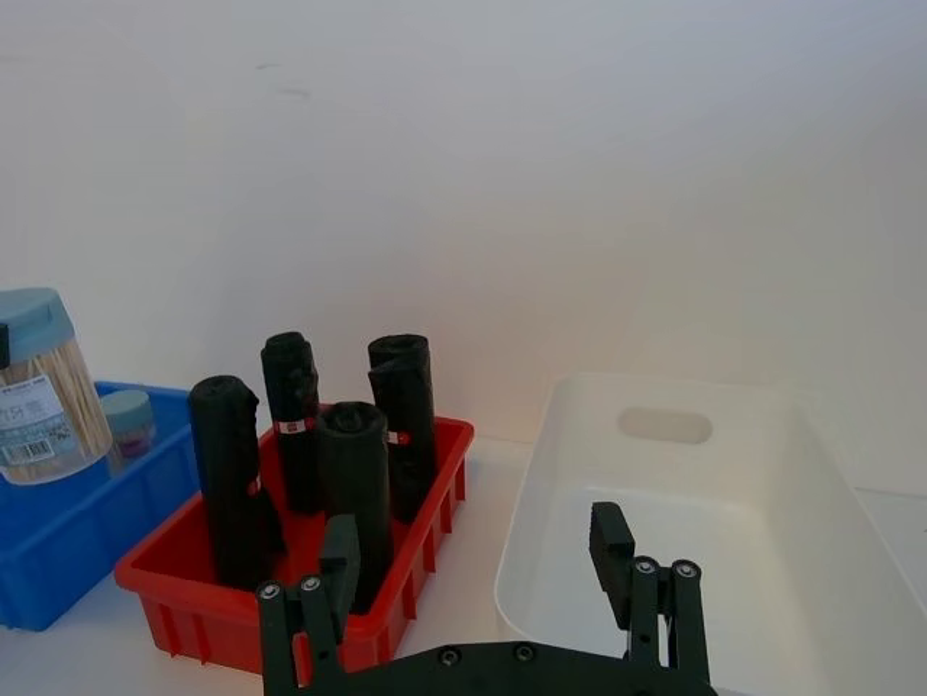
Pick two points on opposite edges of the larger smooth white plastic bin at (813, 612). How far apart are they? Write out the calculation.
Physical size ≈ 20.5 cm
Edge pixels: (708, 648), (772, 392)
Apparent size = sqrt((772 - 708)^2 + (648 - 392)^2) = 264 px
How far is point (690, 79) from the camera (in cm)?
45.1
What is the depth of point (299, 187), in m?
0.581
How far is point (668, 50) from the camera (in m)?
0.448
